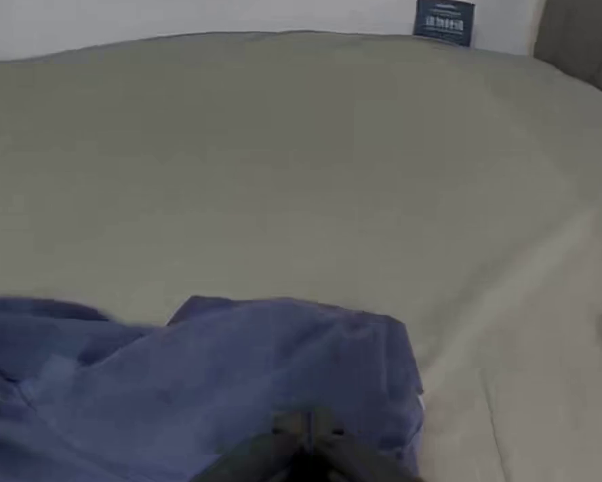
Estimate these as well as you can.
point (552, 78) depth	69.2 centimeters
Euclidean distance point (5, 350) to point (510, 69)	97.4 centimeters
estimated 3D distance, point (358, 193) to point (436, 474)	26.0 centimeters
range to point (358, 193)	37.1 centimeters
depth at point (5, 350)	19.3 centimeters
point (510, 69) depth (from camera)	73.7 centimeters
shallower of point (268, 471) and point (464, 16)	Point (268, 471)
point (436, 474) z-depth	18.6 centimeters
